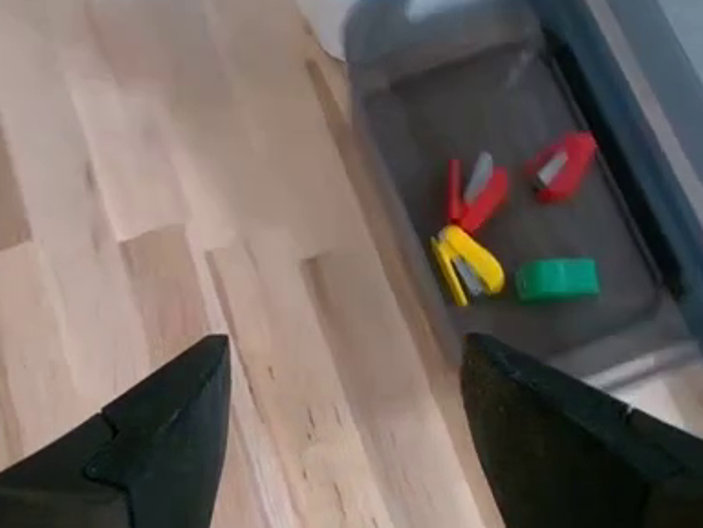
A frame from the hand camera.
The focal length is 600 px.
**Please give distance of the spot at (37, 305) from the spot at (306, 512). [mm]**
Approx. 182 millimeters

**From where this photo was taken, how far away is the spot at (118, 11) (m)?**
Approx. 0.344 meters

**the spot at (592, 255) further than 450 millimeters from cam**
No

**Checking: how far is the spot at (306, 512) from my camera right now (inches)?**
Approx. 11.9 inches

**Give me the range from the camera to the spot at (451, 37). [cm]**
Approx. 34.3 centimeters

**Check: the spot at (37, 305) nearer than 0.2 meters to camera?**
No

